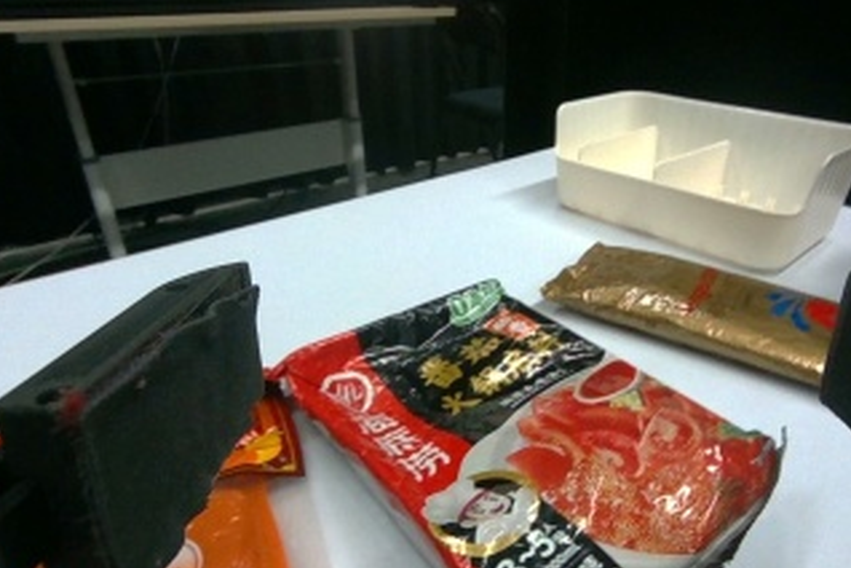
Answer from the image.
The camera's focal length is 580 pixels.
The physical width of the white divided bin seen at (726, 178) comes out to 22.9cm.
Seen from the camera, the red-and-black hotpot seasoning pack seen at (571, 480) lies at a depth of 20.5cm.
